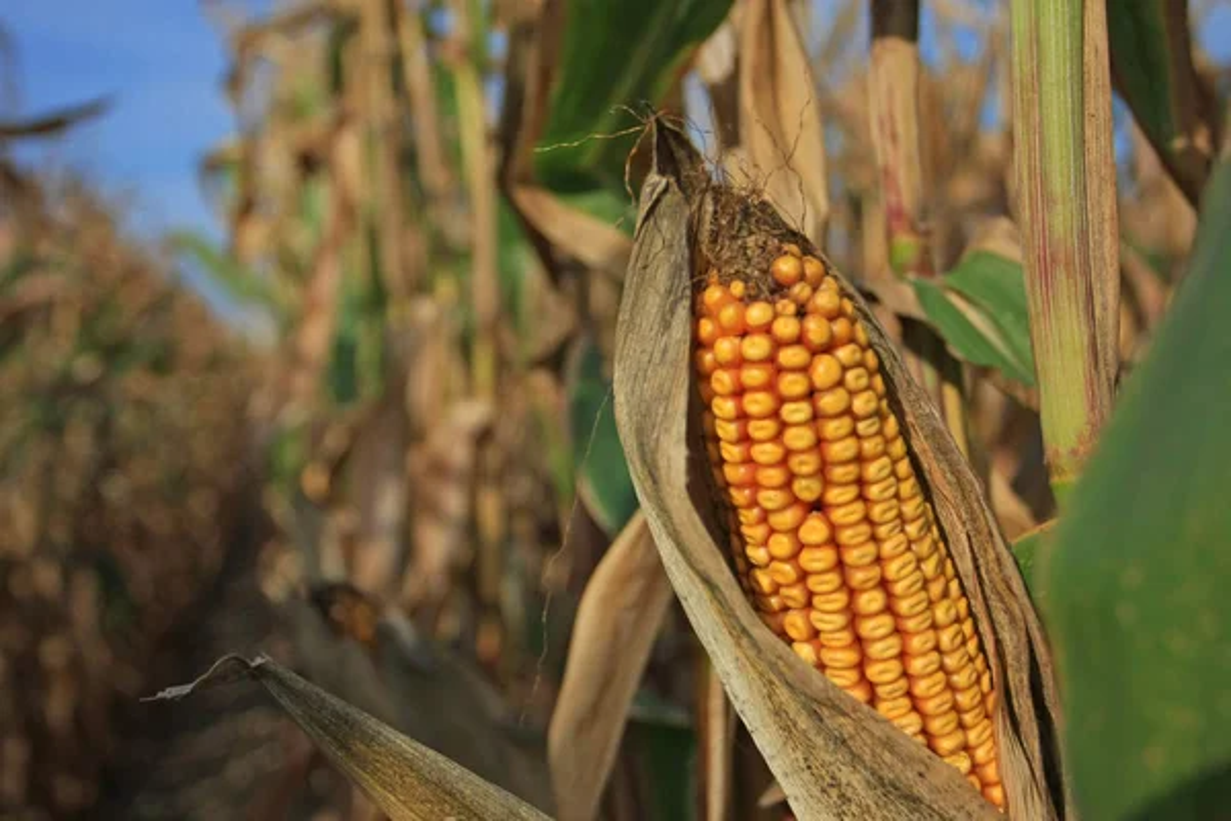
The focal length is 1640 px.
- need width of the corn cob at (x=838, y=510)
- It measures about 0.051 m.
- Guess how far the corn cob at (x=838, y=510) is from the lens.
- About 0.421 m.
